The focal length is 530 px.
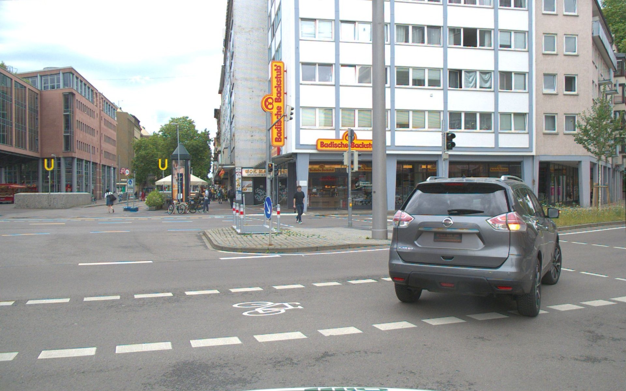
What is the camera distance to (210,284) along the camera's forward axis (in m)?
8.69

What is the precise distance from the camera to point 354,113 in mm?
35608

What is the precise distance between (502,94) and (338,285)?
3279 centimetres

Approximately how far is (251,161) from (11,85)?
45.7m

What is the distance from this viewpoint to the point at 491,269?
5.87 meters

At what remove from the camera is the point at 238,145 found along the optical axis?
158 feet

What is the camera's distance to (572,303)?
7.25 m

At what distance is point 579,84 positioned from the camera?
39.3m

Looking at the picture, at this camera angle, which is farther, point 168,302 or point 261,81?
point 261,81

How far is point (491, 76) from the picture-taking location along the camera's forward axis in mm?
37542

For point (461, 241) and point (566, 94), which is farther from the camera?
point (566, 94)

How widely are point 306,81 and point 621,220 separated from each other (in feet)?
79.3

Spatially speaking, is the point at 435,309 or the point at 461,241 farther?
the point at 435,309

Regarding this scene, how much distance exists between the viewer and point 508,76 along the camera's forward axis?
134ft

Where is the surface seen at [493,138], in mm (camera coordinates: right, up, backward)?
(12463, 3674, -37477)

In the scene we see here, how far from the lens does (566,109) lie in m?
39.1

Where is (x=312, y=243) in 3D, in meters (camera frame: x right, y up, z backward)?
(-0.17, -1.36, -14.56)

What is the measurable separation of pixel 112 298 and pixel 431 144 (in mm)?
31404

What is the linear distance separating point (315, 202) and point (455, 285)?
1478 inches

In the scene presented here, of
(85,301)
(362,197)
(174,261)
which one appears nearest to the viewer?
(85,301)

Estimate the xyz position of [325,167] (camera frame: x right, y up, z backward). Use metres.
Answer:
(0.58, 1.78, -39.08)

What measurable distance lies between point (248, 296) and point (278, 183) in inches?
1494

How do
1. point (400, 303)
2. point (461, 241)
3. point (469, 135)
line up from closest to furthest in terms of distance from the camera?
point (461, 241) < point (400, 303) < point (469, 135)
